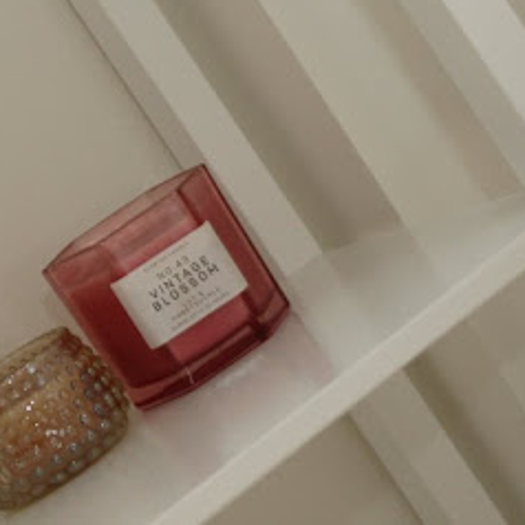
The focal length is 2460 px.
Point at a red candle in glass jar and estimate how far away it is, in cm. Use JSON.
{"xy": [168, 290], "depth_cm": 113.9}
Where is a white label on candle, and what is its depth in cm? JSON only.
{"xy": [179, 285], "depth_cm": 114.1}
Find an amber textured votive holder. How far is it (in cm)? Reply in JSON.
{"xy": [34, 420], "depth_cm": 114.2}
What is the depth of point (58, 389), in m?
1.148
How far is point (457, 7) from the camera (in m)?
1.075
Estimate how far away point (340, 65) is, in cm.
126.1
